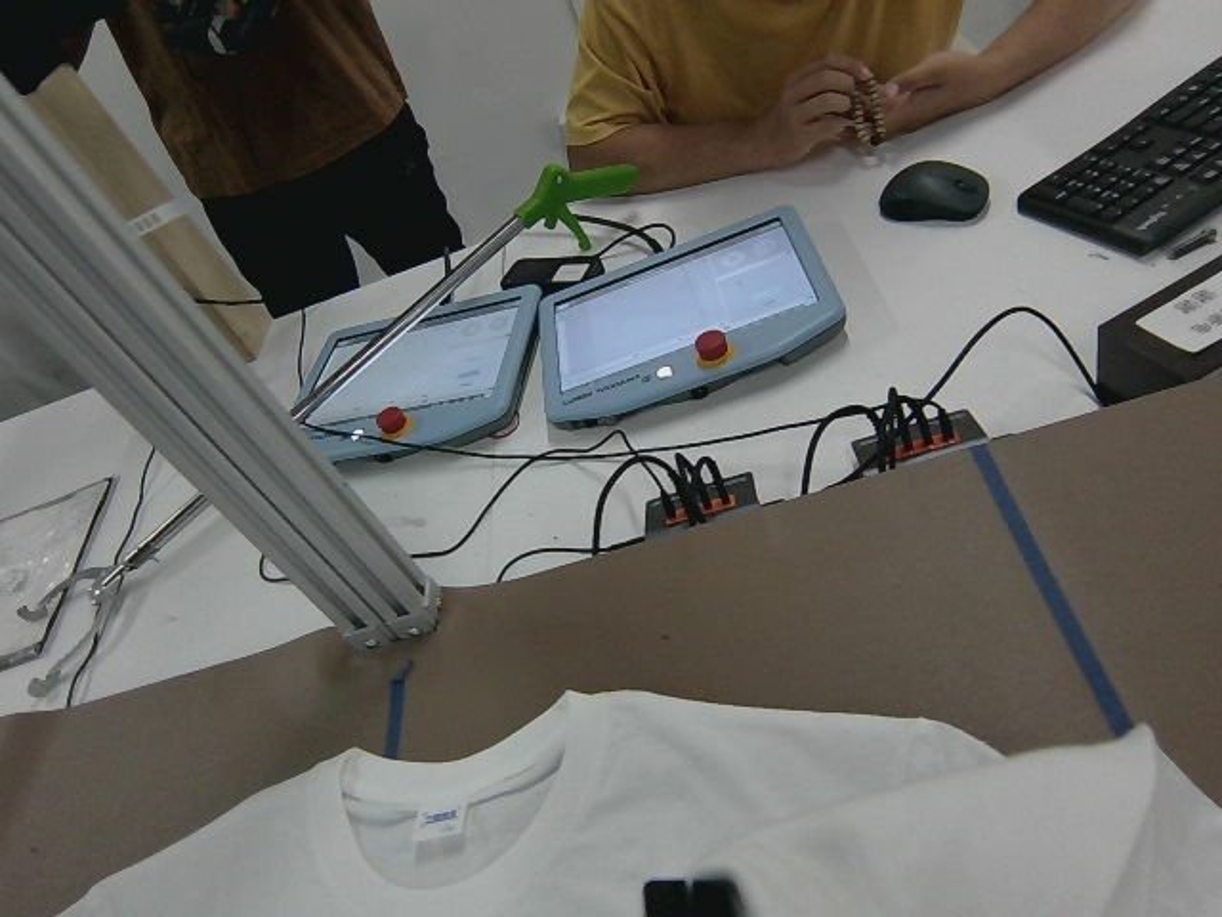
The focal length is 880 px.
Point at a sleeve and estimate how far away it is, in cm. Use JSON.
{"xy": [617, 94], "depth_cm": 108.9}
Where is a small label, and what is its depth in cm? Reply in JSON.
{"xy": [434, 822], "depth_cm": 50.4}
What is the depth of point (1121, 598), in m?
0.456
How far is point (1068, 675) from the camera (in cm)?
43.9
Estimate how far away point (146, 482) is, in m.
1.085
